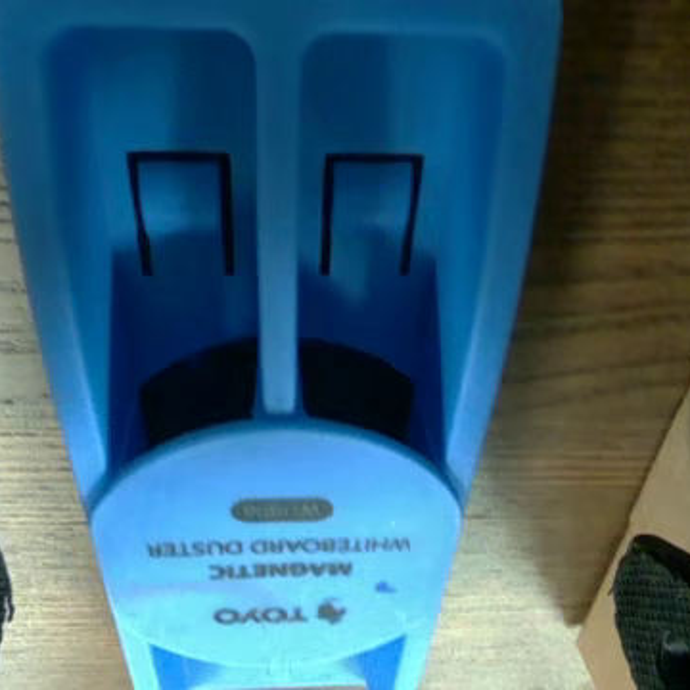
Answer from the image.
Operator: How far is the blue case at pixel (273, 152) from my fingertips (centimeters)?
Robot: 6.3 cm
